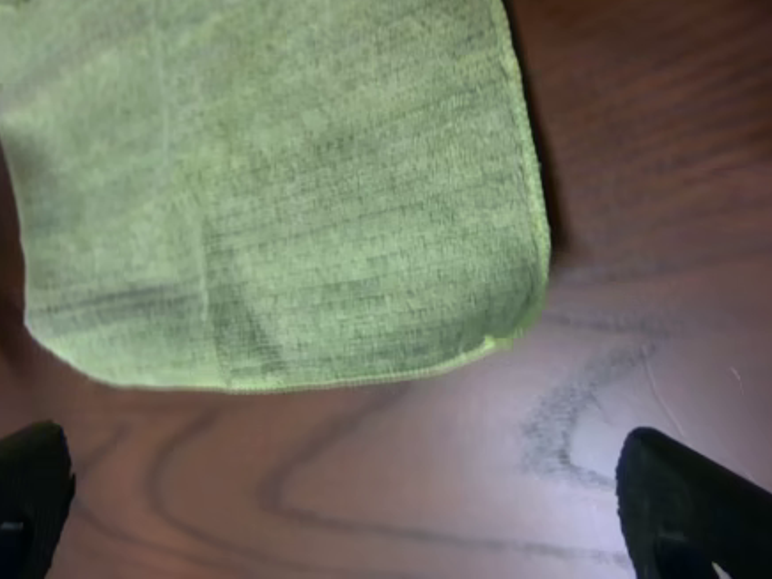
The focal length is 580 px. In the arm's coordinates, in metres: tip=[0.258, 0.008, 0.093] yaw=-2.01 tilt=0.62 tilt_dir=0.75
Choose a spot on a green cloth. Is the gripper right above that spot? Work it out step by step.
Green cloth: at (262, 115)
Spot straight below the gripper: (516, 318)
Error right in the image ≈ -0.110 m
Error up in the image ≈ 0.061 m
Image right, in the arm's axes = (cos(yaw), sin(yaw)) = (cos(-2.01), sin(-2.01)) = (-0.425, -0.905)
Image up, in the arm's axes = (-sin(yaw), cos(yaw)) = (0.905, -0.425)
Move = error right × image right + error up × image up = -0.110 × (-0.425, -0.905) + 0.061 × (0.905, -0.425) = (0.102, 0.074) m
Goal = tip + move = (0.258, 0.008) + (0.102, 0.074) = (0.360, 0.082) m
Distance to move = √(0.102² + 0.074²) = 0.126 m
Lined up (within 0.02 m)? 0.126 ≥ 0.02, so no
